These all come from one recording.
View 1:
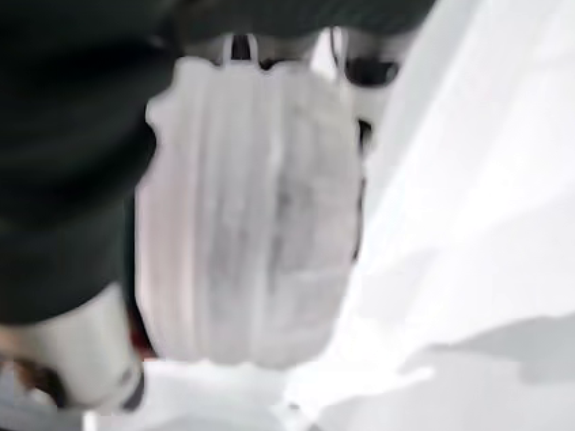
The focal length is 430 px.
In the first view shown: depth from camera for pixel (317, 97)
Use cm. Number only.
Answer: 10.0
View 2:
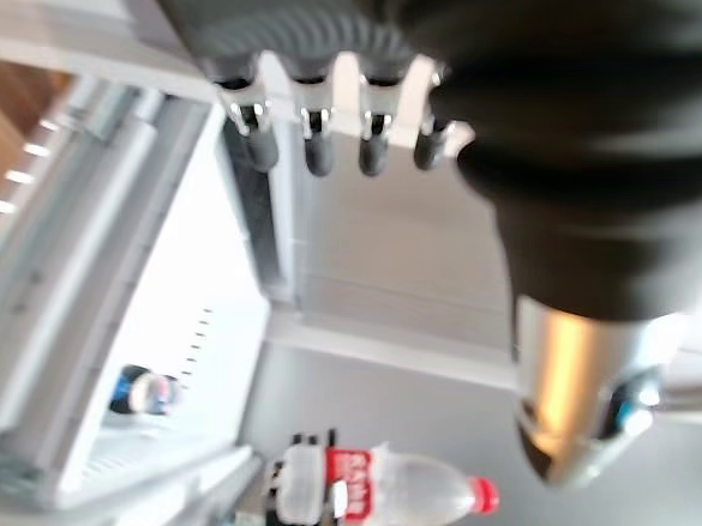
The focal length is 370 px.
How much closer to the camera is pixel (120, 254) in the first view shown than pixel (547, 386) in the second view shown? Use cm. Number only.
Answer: 2.3
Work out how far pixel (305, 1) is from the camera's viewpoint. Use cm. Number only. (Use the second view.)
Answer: 6.4
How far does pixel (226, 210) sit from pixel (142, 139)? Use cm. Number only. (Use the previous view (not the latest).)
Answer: 3.3
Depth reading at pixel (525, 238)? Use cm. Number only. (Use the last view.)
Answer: 7.3
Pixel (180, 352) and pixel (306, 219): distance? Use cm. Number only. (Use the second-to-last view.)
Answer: 4.3
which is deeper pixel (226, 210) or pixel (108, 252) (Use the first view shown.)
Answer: pixel (226, 210)
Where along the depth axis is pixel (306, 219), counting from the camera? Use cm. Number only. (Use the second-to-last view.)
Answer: 9.5
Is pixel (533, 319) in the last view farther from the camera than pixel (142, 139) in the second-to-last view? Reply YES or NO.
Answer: YES.
